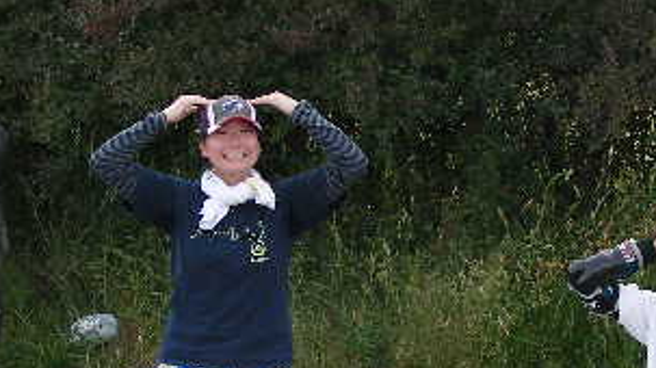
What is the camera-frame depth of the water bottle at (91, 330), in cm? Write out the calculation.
Edges: (69, 327), (119, 327)
True size parallel to the image plane ≈ 18.4 cm
Size in pixels = 119 - 69 = 50 px
Focal length ≈ 1920 px
Depth = focal length × true size / size in pixels = 1920 × 18.4 / 50 = 706.6 cm
